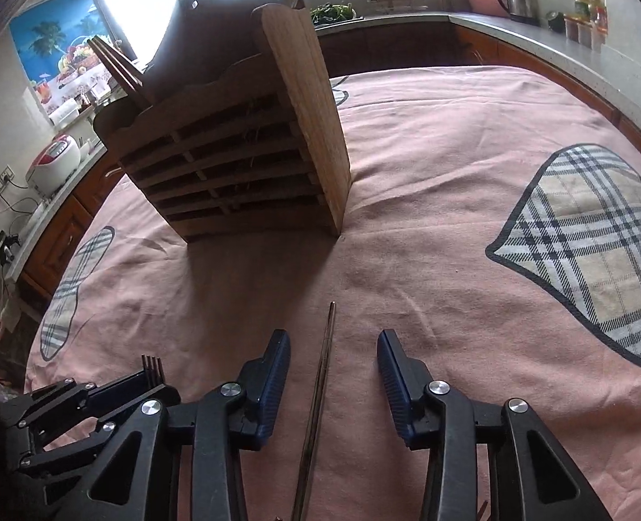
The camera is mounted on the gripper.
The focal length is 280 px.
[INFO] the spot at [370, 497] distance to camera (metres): 0.08
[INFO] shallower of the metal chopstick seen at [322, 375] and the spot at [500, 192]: metal chopstick seen at [322, 375]
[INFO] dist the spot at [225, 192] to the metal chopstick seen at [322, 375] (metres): 0.12
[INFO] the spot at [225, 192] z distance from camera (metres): 0.16
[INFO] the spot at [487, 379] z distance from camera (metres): 0.10
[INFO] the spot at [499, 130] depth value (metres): 0.19
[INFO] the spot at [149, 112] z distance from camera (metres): 0.11
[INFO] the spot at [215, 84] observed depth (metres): 0.10
